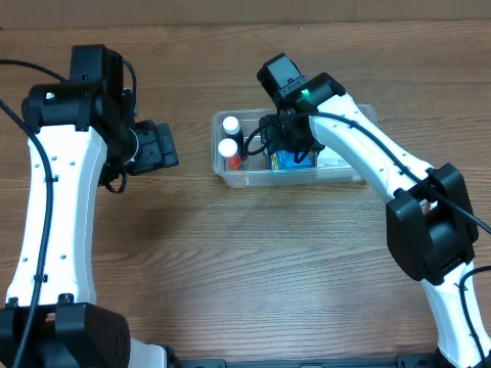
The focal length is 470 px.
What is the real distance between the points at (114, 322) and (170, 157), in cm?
28.0
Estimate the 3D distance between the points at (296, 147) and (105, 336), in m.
0.47
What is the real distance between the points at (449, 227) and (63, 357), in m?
0.43
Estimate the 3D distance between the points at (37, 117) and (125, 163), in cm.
16.8
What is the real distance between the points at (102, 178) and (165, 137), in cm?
10.4
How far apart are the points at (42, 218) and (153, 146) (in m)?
0.25
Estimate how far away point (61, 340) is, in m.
0.40
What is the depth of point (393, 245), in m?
0.57
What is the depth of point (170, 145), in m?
0.68
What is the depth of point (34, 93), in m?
0.48
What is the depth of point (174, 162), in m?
0.67
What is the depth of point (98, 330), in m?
0.42
